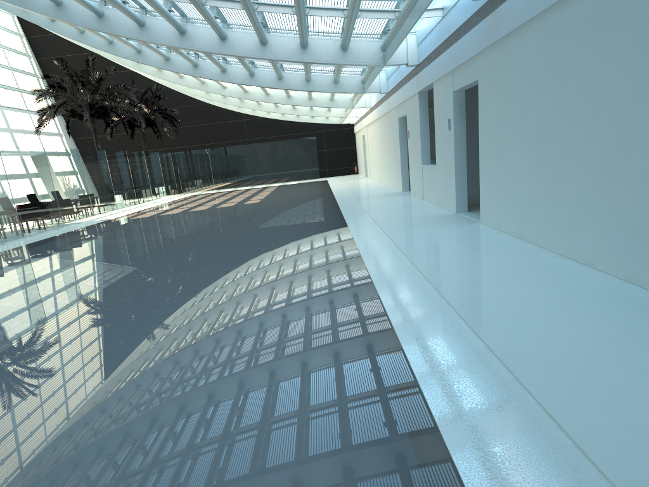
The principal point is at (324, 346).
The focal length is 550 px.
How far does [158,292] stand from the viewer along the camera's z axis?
23.1 ft

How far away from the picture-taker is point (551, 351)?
362 cm

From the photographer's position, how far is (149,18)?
12907mm

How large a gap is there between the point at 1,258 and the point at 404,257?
9928 mm

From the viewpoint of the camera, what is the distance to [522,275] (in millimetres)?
5655

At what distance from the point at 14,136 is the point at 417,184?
81.9 feet

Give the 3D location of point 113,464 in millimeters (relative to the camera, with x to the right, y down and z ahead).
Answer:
(-1104, 619, 2895)

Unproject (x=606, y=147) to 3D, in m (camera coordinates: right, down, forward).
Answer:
(2.62, -1.84, 5.12)

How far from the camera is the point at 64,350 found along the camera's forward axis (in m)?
4.99

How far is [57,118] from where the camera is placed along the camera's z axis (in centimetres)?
3551

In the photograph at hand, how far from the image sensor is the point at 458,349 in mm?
3903

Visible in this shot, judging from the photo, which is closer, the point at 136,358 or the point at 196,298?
the point at 136,358

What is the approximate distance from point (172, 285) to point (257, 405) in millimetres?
4460

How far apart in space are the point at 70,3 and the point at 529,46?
11232mm

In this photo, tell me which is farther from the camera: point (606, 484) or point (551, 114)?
point (551, 114)

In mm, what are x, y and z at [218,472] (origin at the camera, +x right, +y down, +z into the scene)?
(-517, 618, 2705)

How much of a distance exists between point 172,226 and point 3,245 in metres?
4.57

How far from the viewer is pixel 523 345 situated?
149 inches

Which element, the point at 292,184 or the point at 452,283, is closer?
the point at 452,283

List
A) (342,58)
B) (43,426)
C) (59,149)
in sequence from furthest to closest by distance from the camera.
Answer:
(59,149), (342,58), (43,426)

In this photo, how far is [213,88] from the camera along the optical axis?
2447 centimetres

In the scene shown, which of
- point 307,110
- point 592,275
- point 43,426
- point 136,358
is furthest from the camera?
point 307,110

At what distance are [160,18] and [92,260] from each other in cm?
650
